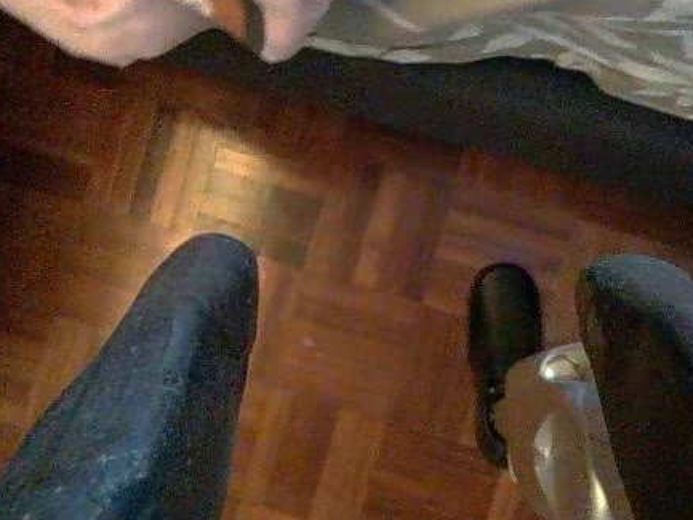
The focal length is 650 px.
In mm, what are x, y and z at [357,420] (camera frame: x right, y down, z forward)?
(11, 164, 668)

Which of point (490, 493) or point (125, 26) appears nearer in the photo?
point (125, 26)

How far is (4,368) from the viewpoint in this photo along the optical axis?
0.706 metres

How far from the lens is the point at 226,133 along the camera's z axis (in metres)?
0.670

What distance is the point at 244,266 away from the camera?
3.71 inches

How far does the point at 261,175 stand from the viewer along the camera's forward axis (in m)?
0.669

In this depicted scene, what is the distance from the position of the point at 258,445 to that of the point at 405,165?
1.075 ft

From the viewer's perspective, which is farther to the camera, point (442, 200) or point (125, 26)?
point (442, 200)

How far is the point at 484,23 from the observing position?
0.296 m

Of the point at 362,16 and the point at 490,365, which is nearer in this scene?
the point at 362,16

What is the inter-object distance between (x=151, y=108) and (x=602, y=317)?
653 mm

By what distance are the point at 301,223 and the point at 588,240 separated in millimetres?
291

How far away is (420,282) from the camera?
2.153 ft

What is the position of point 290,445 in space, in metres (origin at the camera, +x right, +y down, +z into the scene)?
(-0.058, 0.192, 0.677)

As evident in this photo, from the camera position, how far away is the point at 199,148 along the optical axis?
673mm

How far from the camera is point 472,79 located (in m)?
0.385

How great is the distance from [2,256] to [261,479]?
1.195 feet
